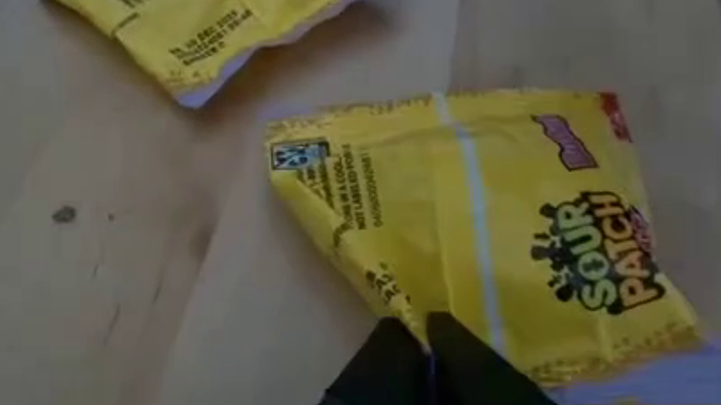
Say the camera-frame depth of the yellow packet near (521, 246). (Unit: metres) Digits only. 0.105
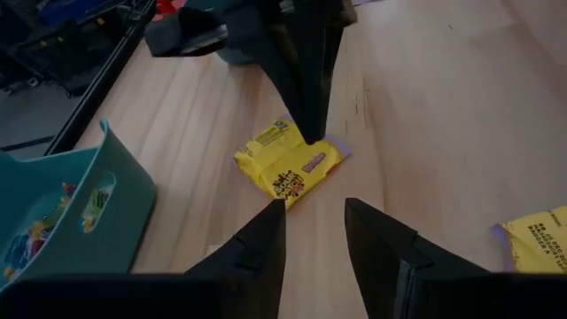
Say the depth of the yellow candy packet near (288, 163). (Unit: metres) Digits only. 0.231
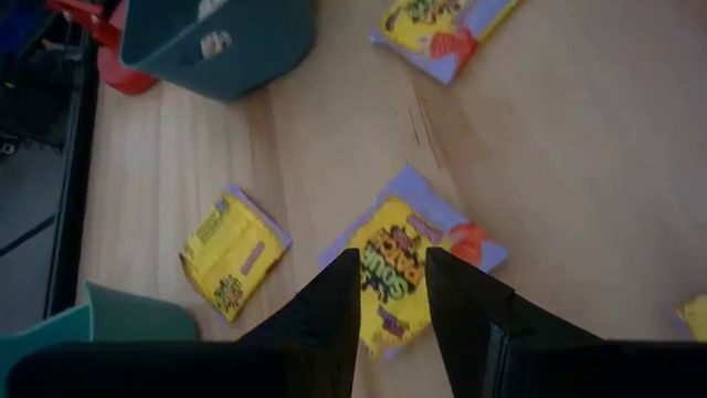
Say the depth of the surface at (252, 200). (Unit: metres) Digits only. 0.271
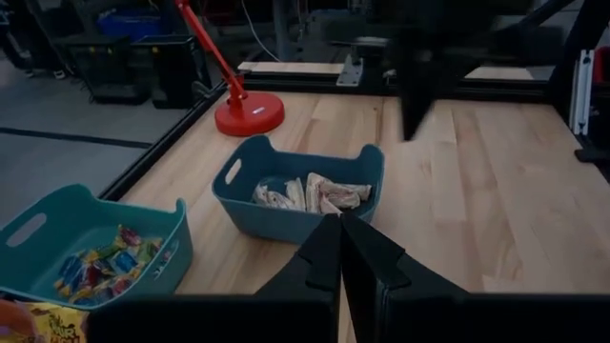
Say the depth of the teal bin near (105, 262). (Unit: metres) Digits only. 0.382
